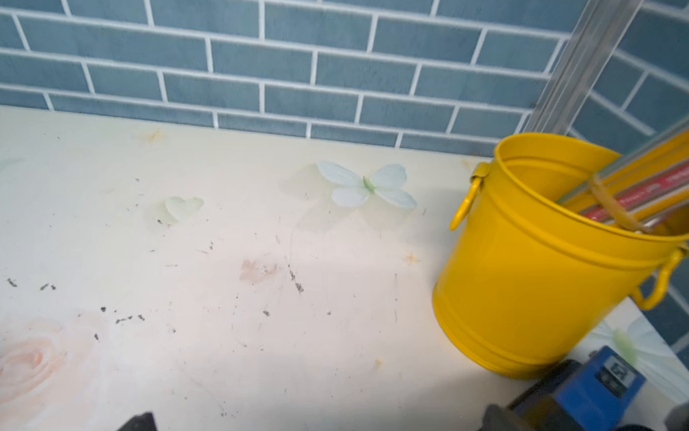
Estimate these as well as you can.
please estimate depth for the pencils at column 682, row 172 18.0 cm.
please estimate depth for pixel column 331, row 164 40.1 cm.
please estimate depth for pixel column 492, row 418 9.4 cm.
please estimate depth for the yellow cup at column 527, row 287 20.0 cm.
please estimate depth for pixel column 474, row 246 22.3 cm.
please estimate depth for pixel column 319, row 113 45.7 cm.
